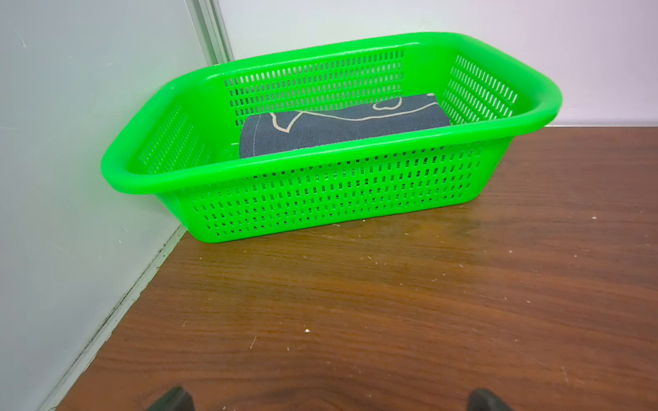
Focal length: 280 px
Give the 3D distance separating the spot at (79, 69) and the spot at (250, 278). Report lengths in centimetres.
23 centimetres
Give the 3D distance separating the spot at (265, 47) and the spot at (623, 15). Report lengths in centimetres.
47 centimetres
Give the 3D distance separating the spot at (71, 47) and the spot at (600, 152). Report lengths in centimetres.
53 centimetres
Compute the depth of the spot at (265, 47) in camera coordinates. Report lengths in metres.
0.46 metres
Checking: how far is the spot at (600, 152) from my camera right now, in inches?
12 inches
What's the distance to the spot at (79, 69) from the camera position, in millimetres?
252 millimetres
